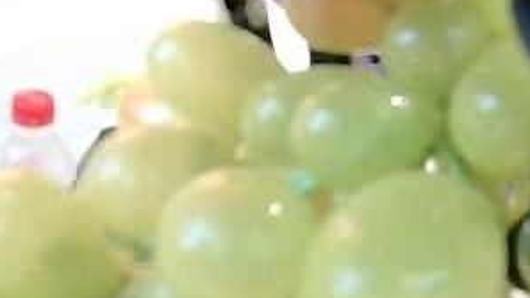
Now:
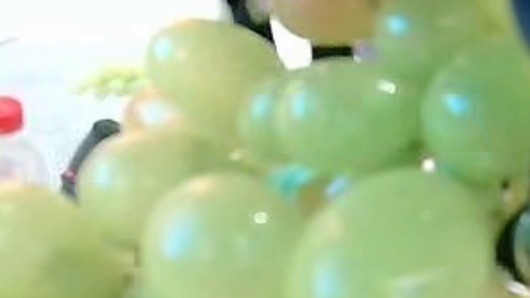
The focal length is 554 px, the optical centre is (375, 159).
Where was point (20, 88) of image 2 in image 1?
hidden
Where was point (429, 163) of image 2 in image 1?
out of view
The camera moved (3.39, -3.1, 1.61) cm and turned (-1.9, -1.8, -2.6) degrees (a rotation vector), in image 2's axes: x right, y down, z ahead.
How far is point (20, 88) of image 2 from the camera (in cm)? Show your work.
Same point in image 1: hidden, so can't triangulate
Depth by eye ≈ 75.4 cm
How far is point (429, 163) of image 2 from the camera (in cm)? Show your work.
Same point in image 1: out of view, so can't triangulate
Depth by eye ≈ 9.3 cm
